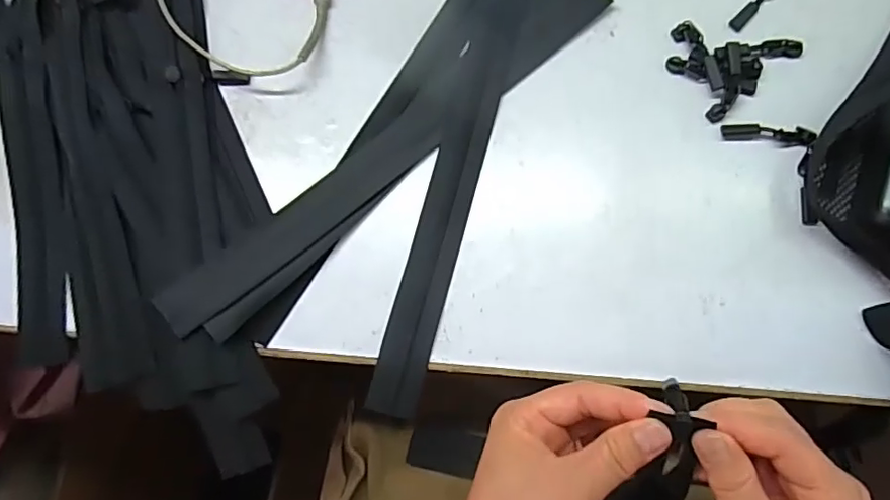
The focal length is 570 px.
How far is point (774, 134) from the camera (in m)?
0.369
